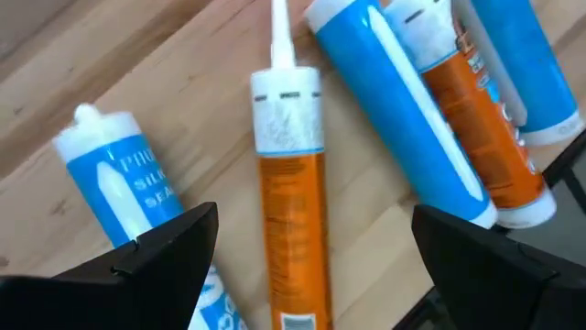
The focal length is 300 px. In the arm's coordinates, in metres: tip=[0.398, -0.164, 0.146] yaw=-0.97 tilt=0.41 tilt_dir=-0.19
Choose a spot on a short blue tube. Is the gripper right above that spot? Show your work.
Short blue tube: pixel (137, 183)
Going straight down, the gripper lands at: (266, 185)
Error right in the image ≈ -0.082 m
Error up in the image ≈ 0.005 m
Image right, in the arm's axes = (cos(yaw), sin(yaw)) = (cos(-0.97), sin(-0.97)) = (0.565, -0.825)
Image up, in the arm's axes = (-sin(yaw), cos(yaw)) = (0.825, 0.565)
Move = error right × image right + error up × image up = -0.082 × (0.565, -0.825) + 0.005 × (0.825, 0.565) = (-0.042, 0.070) m
Goal = tip + move = (0.398, -0.164) + (-0.042, 0.070) = (0.356, -0.094) m
Distance to move = √((-0.042)² + 0.070²) = 0.082 m
Lined up (within 0.02 m)? 0.082 ≥ 0.02, so no
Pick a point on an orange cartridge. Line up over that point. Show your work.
Orange cartridge: pixel (292, 206)
Going straight down, the gripper lands at: (266, 185)
Error right in the image ≈ 0.016 m
Error up in the image ≈ -0.014 m
Image right, in the arm's axes = (cos(yaw), sin(yaw)) = (cos(-0.97), sin(-0.97)) = (0.565, -0.825)
Image up, in the arm's axes = (-sin(yaw), cos(yaw)) = (0.825, 0.565)
Move = error right × image right + error up × image up = 0.016 × (0.565, -0.825) + (-0.014) × (0.825, 0.565) = (-0.003, -0.021) m
Goal = tip + move = (0.398, -0.164) + (-0.003, -0.021) = (0.395, -0.185) m
Distance to move = √((-0.003)² + (-0.021)²) = 0.021 m
Already lined up (within 0.02 m)? 0.021 ≥ 0.02, so no
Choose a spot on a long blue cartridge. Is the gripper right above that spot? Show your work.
Long blue cartridge: pixel (397, 101)
Going straight down, the gripper lands at: (266, 185)
Error right in the image ≈ 0.095 m
Error up in the image ≈ 0.061 m
Image right, in the arm's axes = (cos(yaw), sin(yaw)) = (cos(-0.97), sin(-0.97)) = (0.565, -0.825)
Image up, in the arm's axes = (-sin(yaw), cos(yaw)) = (0.825, 0.565)
Move = error right × image right + error up × image up = 0.095 × (0.565, -0.825) + 0.061 × (0.825, 0.565) = (0.104, -0.044) m
Goal = tip + move = (0.398, -0.164) + (0.104, -0.044) = (0.502, -0.208) m
Distance to move = √(0.104² + (-0.044)²) = 0.113 m
Lined up (within 0.02 m)? 0.113 ≥ 0.02, so no
